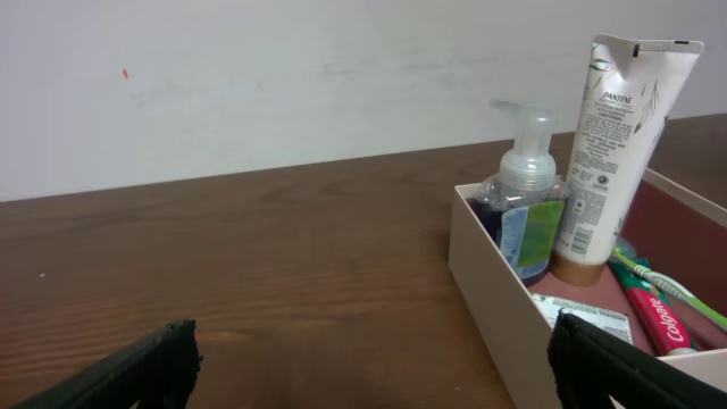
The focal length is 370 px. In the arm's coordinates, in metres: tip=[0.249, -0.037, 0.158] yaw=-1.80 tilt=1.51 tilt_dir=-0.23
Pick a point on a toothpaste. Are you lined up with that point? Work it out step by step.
Toothpaste: pixel (650, 301)
Where the gripper would land if lowered straight down: below the picture
Offset right in the picture ≈ 0.230 m
Offset up in the picture ≈ 0.156 m
Picture right, in the arm's axes = (cos(yaw), sin(yaw)) = (cos(-1.80), sin(-1.80)) = (-0.227, -0.974)
Picture up, in the arm's axes = (-sin(yaw), cos(yaw)) = (0.974, -0.227)
Move = offset right × picture right + offset up × picture up = 0.230 × (-0.227, -0.974) + 0.156 × (0.974, -0.227) = (0.100, -0.259) m
New position = tip + move = (0.249, -0.037) + (0.100, -0.259) = (0.349, -0.296) m
Length of the move = √(0.100² + (-0.259)²) = 0.278 m
Lined up (within 0.02 m)? 0.278 ≥ 0.02, so no
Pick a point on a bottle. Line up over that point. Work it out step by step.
Bottle: pixel (520, 194)
Where the gripper would land if lowered straight down: below the picture
Offset right in the picture ≈ 0.120 m
Offset up in the picture ≈ 0.191 m
Picture right, in the arm's axes = (cos(yaw), sin(yaw)) = (cos(-1.80), sin(-1.80)) = (-0.227, -0.974)
Picture up, in the arm's axes = (-sin(yaw), cos(yaw)) = (0.974, -0.227)
Move = offset right × picture right + offset up × picture up = 0.120 × (-0.227, -0.974) + 0.191 × (0.974, -0.227) = (0.159, -0.160) m
New position = tip + move = (0.249, -0.037) + (0.159, -0.160) = (0.408, -0.197) m
Length of the move = √(0.159² + (-0.160)²) = 0.226 m
Lined up already (within 0.02 m)? 0.226 ≥ 0.02, so no
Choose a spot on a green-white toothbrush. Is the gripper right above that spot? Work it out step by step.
Green-white toothbrush: pixel (625, 251)
Where the gripper would land if lowered straight down: below the picture
Offset right in the picture ≈ 0.247 m
Offset up in the picture ≈ 0.220 m
Picture right, in the arm's axes = (cos(yaw), sin(yaw)) = (cos(-1.80), sin(-1.80)) = (-0.227, -0.974)
Picture up, in the arm's axes = (-sin(yaw), cos(yaw)) = (0.974, -0.227)
Move = offset right × picture right + offset up × picture up = 0.247 × (-0.227, -0.974) + 0.220 × (0.974, -0.227) = (0.158, -0.291) m
New position = tip + move = (0.249, -0.037) + (0.158, -0.291) = (0.407, -0.328) m
Length of the move = √(0.158² + (-0.291)²) = 0.331 m
Lined up (within 0.02 m)? 0.331 ≥ 0.02, so no
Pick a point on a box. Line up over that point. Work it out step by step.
Box: pixel (675, 228)
Where the gripper would land if lowered straight down: below the picture
Offset right in the picture ≈ 0.268 m
Offset up in the picture ≈ 0.203 m
Picture right, in the arm's axes = (cos(yaw), sin(yaw)) = (cos(-1.80), sin(-1.80)) = (-0.227, -0.974)
Picture up, in the arm's axes = (-sin(yaw), cos(yaw)) = (0.974, -0.227)
Move = offset right × picture right + offset up × picture up = 0.268 × (-0.227, -0.974) + 0.203 × (0.974, -0.227) = (0.137, -0.307) m
New position = tip + move = (0.249, -0.037) + (0.137, -0.307) = (0.386, -0.344) m
Length of the move = √(0.137² + (-0.307)²) = 0.336 m
Lined up already (within 0.02 m)? 0.336 ≥ 0.02, so no
